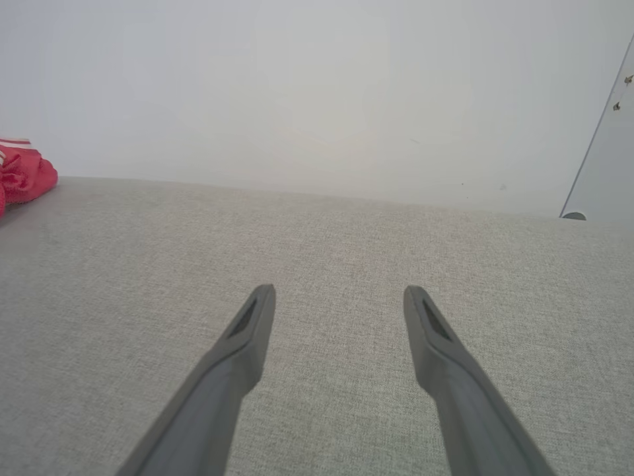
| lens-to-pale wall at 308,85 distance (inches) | 20.7 |
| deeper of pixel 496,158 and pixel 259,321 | pixel 496,158 |
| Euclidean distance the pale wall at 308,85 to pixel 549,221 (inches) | 15.4 |
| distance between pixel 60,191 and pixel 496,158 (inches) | 24.6 |
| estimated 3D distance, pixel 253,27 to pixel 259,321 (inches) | 21.2 |
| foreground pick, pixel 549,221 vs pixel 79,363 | pixel 79,363 |
